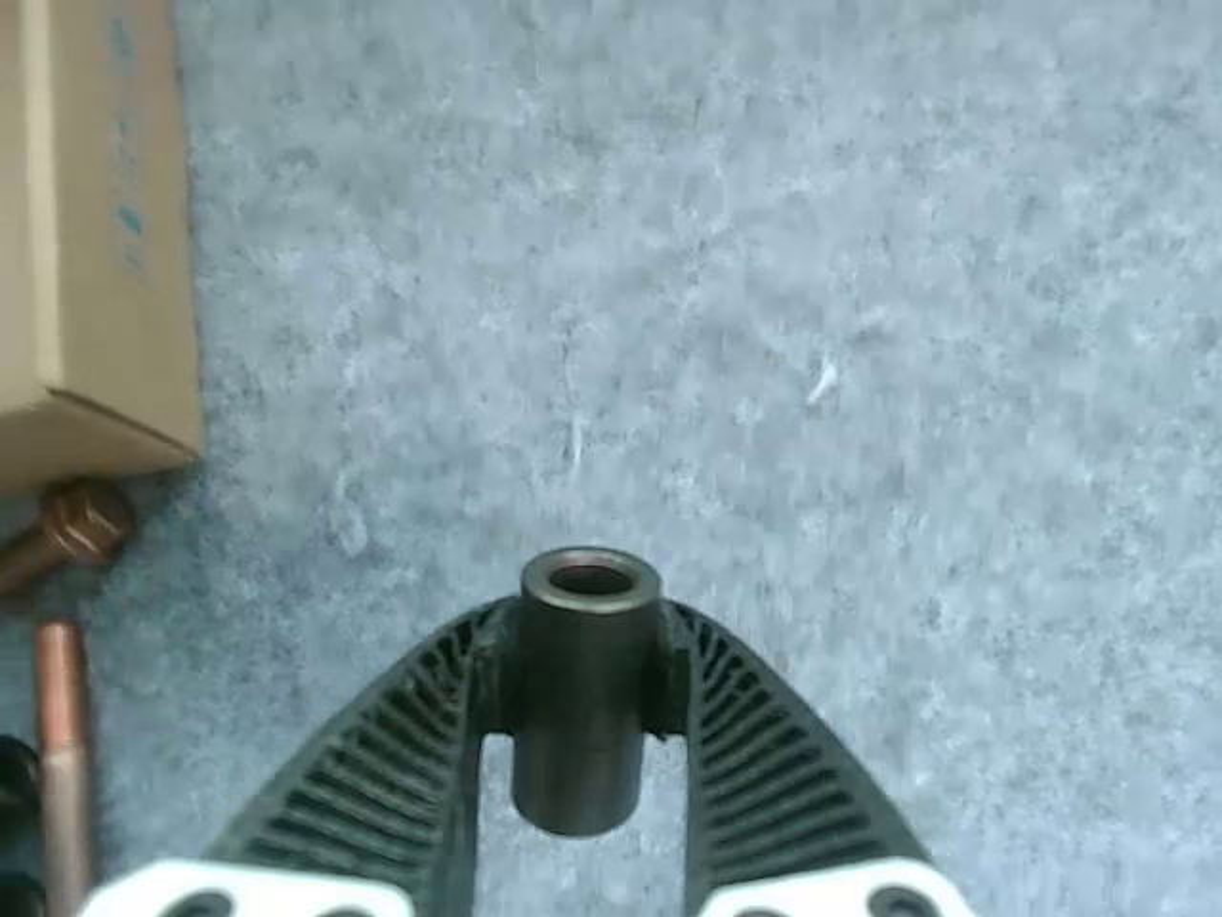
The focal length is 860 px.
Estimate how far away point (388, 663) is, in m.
0.19
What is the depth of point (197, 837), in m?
0.18
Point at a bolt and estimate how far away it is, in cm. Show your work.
Position in the image: (86, 524)
Endpoints: (47, 492), (70, 563)
Span in the image = √((70 − 47)² + (563 − 492)²) = 75 px
Actual span ≈ 1.7 cm
Distance from the camera = focal length × actual span ÷ span in the image = 860 × 1.7 ÷ 75 = 19.5 cm
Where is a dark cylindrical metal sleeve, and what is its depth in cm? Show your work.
Position in the image: (587, 616)
Endpoints: (569, 833), (594, 549)
Span in the image = √((594 − 569)² + (833 − 549)²) = 285 px
Actual span ≈ 3.9 cm
Distance from the camera = focal length × actual span ÷ span in the image = 860 × 3.9 ÷ 285 = 11.8 cm
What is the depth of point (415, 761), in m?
0.09
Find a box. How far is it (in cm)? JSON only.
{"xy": [100, 373], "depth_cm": 16.5}
